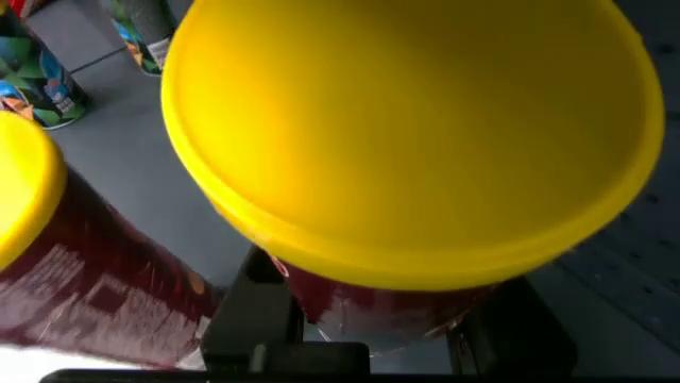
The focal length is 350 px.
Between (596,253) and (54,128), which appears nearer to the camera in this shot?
(596,253)

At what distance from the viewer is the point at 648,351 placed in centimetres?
27.1

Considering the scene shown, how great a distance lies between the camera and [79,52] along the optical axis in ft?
1.635

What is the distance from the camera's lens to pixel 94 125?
41.8 centimetres

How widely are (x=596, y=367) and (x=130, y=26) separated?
524mm

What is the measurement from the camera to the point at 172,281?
0.183 metres

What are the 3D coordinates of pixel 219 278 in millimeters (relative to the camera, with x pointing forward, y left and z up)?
(311, 101, -78)

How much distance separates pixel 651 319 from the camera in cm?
26.1

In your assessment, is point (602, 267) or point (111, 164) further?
point (111, 164)

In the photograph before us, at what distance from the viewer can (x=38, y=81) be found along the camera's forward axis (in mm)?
362

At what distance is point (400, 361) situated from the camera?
0.271 m

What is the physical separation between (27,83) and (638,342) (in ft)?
1.910

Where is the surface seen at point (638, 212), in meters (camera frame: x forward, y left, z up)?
(0.221, -0.188, -0.015)

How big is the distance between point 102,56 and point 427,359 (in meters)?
0.542

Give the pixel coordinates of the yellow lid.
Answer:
(414, 138)

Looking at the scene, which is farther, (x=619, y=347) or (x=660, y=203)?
(x=619, y=347)

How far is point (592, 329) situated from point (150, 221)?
15.50 inches

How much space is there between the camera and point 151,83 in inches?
18.08
